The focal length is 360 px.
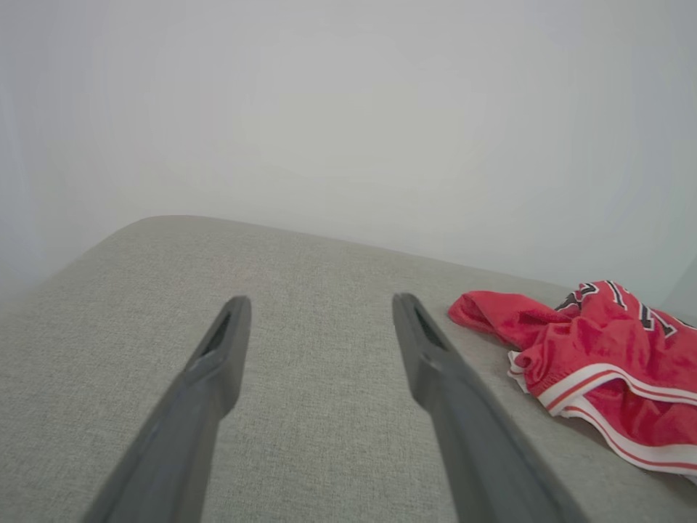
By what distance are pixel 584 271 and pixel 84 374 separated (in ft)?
2.791

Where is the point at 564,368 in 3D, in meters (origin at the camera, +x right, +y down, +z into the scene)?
(0.174, 0.087, 0.299)

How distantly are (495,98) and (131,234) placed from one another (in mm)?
593

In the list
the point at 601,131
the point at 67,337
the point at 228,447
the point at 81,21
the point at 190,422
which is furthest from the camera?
the point at 601,131

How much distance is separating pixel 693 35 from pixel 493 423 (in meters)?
0.816

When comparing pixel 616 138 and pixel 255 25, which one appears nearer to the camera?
pixel 255 25

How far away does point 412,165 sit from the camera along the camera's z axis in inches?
25.24

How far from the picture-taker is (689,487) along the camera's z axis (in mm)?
263

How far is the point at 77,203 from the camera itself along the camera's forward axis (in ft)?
2.131

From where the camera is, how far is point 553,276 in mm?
757

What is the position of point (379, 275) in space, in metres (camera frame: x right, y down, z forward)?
(0.036, 0.017, 0.434)

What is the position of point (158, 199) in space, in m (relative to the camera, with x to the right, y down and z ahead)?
(-0.363, -0.118, 0.654)

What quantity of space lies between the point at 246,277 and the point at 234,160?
323 millimetres

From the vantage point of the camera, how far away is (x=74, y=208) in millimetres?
655

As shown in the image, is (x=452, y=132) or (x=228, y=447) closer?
(x=228, y=447)

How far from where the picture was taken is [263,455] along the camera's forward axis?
22.7 cm

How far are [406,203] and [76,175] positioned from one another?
62.4 cm

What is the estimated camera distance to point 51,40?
0.515 m

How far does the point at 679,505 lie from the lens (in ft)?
0.823

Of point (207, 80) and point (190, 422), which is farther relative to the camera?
point (207, 80)

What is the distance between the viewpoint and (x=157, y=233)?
456mm

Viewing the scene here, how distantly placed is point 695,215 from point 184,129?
0.979m

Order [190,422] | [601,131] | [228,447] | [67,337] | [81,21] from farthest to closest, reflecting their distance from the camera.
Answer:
[601,131] → [81,21] → [67,337] → [228,447] → [190,422]
